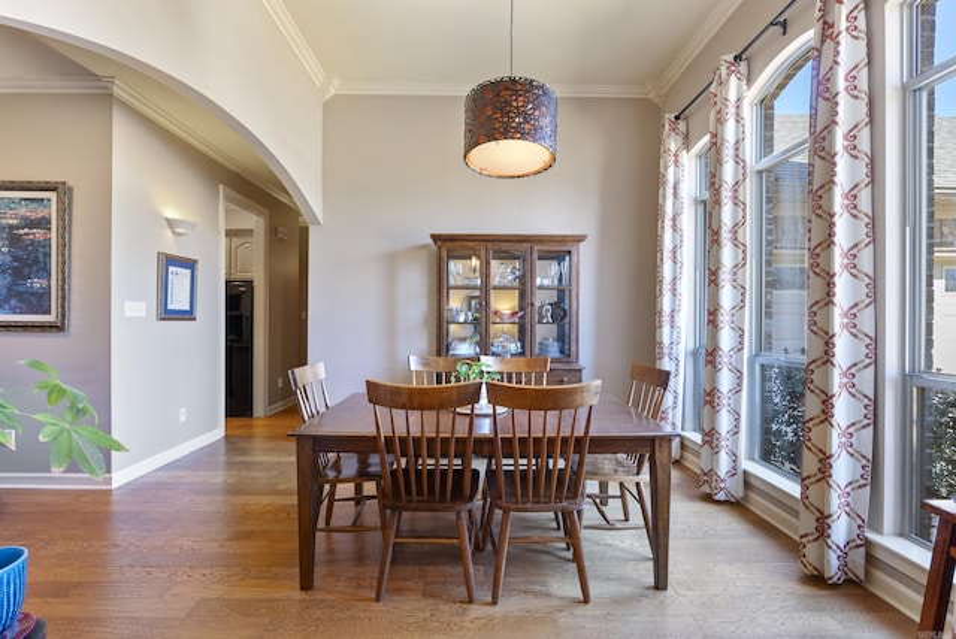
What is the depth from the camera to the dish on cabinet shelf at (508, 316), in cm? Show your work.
Opposite edges: (492, 313), (524, 314)
Real size parallel to the image plane ≈ 27.6 cm
Size in pixels = √((524 − 492)² + (314 − 313)²) = 32 px
Focal length ≈ 460 px
Depth = focal length × real size ÷ size in pixels = 460 × 27.6 ÷ 32 = 396.8 cm
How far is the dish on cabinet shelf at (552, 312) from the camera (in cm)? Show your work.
Opposite edges: (537, 312), (568, 312)
Real size parallel to the image plane ≈ 26.0 cm
Size in pixels = 568 − 537 = 31 px
Depth = focal length × real size ÷ size in pixels = 460 × 26.0 ÷ 31 = 385.8 cm
